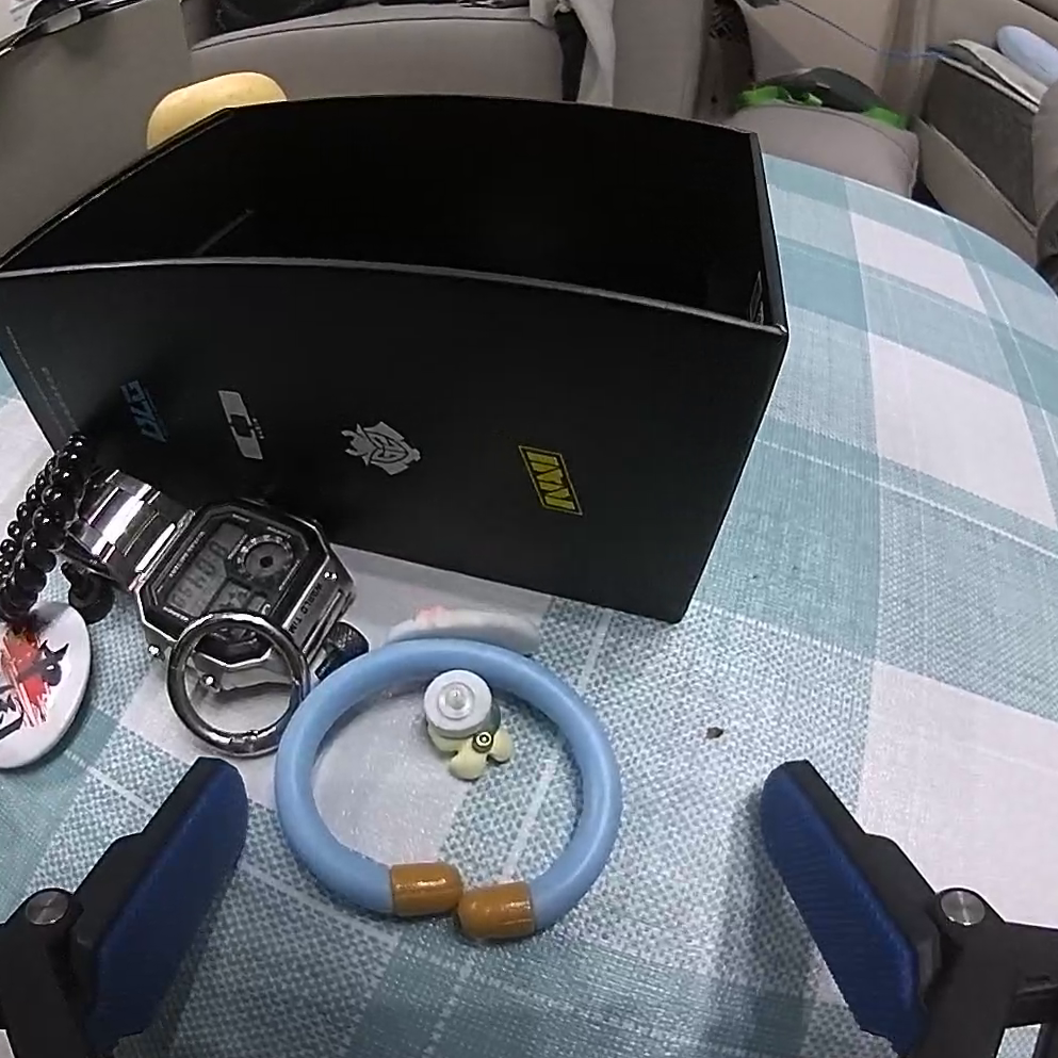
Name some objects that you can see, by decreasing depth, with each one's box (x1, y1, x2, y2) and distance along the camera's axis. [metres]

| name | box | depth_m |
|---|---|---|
| silver digital watch | [61, 471, 367, 756] | 0.125 |
| silver metal ring | [166, 609, 313, 758] | 0.117 |
| small turtle figurine | [423, 670, 512, 781] | 0.114 |

